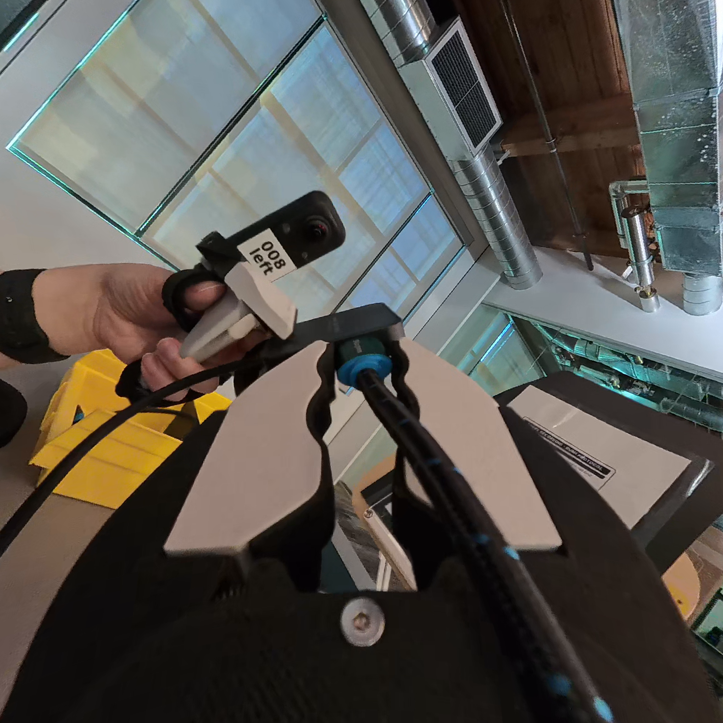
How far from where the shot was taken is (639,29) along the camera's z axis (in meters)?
1.440

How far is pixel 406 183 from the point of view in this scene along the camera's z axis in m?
3.388

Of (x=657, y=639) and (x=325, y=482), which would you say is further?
(x=325, y=482)

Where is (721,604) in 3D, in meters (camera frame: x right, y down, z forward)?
(4.455, 3.031, 4.490)

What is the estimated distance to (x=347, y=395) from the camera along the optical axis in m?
3.853

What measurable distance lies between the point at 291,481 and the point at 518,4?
337.4cm

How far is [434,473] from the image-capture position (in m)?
0.075

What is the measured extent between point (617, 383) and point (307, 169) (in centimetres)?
380.0

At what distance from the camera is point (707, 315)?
2485 millimetres

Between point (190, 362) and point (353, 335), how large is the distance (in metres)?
0.144

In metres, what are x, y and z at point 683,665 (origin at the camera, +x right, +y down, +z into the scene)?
(0.043, 0.041, 0.048)

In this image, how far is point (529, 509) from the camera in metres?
0.069

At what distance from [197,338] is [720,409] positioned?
478.6cm

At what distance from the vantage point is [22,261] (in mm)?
2257

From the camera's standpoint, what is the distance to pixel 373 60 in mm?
2787

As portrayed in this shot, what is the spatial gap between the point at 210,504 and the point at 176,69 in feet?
10.254

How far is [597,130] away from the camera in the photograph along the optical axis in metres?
2.349

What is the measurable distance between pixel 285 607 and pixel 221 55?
3231 mm

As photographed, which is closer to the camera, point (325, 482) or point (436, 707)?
point (436, 707)

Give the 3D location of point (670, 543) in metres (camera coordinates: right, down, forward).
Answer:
(0.297, 0.177, 0.350)
